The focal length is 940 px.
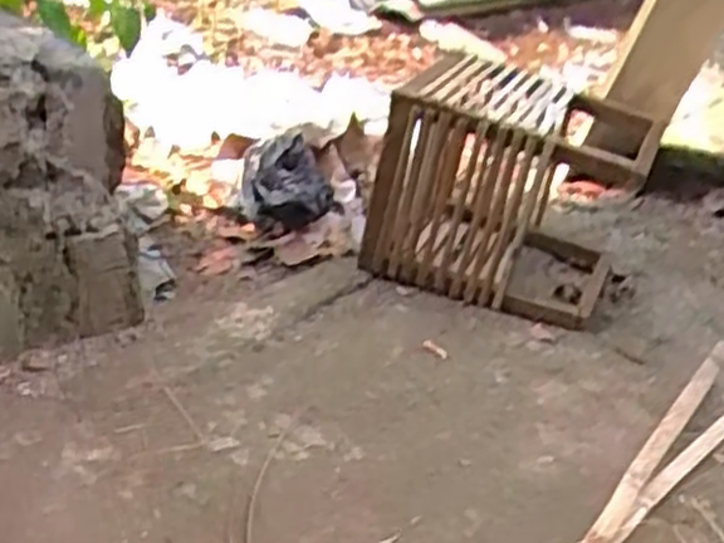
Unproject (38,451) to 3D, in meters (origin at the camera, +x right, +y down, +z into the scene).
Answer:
(-0.361, 0.201, 1.030)

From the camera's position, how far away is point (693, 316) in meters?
1.538

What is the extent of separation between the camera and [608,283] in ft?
5.172

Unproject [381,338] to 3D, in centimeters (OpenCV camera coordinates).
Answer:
(2.8, 9.6, 133.9)

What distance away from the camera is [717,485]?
3.745 ft

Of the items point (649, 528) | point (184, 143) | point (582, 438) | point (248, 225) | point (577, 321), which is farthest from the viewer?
point (184, 143)

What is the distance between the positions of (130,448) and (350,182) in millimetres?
806

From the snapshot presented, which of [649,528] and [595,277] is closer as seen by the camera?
[649,528]

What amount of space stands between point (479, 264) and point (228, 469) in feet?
1.936

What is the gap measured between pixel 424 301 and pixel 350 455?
413 millimetres

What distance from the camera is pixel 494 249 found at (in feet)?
4.820

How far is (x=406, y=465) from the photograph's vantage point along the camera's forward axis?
110.3cm

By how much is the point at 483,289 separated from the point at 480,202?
13.5cm

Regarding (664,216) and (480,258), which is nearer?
(480,258)

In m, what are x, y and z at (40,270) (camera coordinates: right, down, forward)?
(-0.405, -0.001, 1.164)

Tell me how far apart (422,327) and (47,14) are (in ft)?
2.407

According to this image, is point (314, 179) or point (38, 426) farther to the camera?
point (314, 179)

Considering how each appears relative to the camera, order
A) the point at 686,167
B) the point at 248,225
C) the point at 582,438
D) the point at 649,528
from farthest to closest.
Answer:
the point at 686,167 > the point at 248,225 > the point at 582,438 > the point at 649,528

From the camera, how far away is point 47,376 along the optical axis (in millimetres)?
1147

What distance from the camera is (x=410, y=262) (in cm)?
149.4

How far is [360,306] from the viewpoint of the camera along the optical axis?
4.665 feet

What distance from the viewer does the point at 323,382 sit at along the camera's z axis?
1204mm

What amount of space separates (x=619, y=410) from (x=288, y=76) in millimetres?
1228
